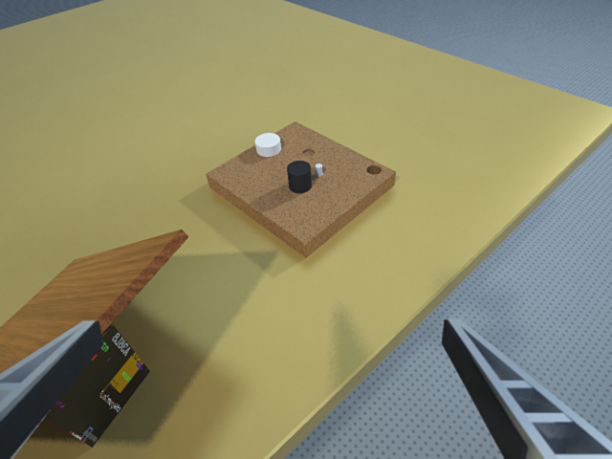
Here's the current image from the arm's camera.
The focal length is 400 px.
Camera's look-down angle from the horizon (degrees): 47
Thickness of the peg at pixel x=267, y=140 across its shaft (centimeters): 3
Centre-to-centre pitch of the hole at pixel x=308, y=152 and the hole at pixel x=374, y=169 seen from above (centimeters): 8
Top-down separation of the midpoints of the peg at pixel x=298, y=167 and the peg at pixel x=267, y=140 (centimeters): 8
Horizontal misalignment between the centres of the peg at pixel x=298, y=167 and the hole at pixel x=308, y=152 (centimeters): 6
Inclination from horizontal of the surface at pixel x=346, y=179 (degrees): 0
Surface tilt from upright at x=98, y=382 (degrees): 0
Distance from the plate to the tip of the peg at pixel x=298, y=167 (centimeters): 2
